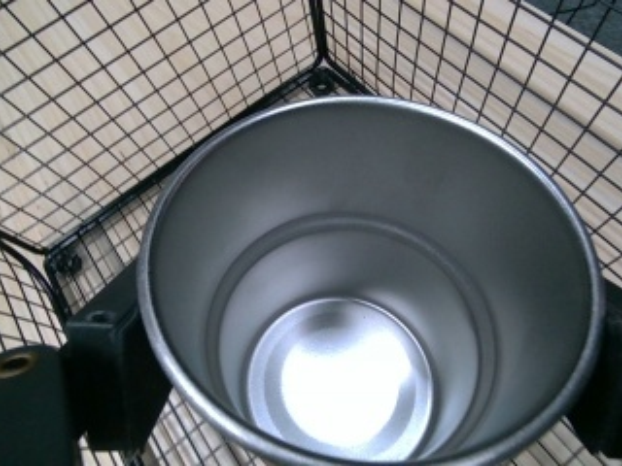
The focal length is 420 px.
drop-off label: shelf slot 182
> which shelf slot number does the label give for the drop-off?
the label gives shelf slot 182.
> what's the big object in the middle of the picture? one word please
cup
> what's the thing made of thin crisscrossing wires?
it's a wire basket.
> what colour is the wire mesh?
the wire mesh is black.
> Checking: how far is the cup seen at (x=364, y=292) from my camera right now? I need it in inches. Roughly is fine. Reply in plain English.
Relative to the camera, the cup seen at (x=364, y=292) sits at a depth of 5 inches.
